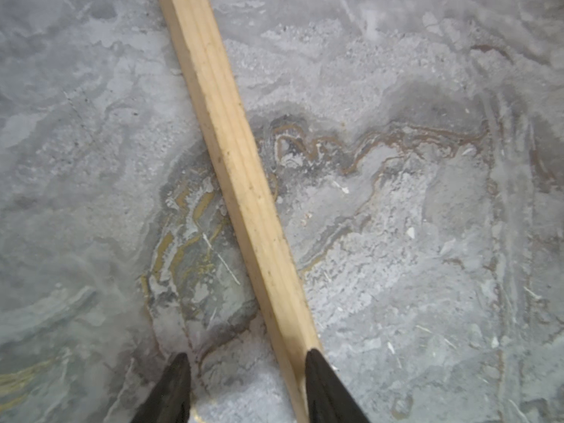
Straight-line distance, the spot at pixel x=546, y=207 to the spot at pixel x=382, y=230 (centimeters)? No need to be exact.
Roughly 14 centimeters.
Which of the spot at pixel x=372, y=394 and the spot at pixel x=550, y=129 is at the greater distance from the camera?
The spot at pixel x=550, y=129.
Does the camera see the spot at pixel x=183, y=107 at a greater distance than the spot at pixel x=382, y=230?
No.
